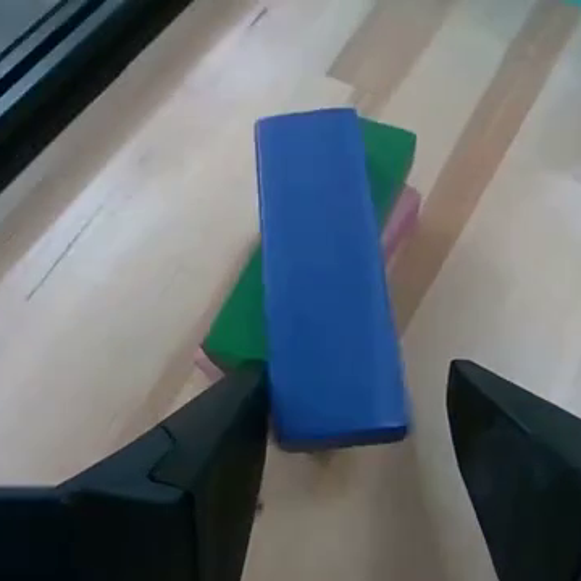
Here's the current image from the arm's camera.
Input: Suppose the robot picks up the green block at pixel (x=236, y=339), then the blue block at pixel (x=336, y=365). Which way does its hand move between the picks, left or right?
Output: Right
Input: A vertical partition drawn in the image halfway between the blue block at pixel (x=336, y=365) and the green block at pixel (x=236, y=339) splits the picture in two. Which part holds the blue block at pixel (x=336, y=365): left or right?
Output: Right
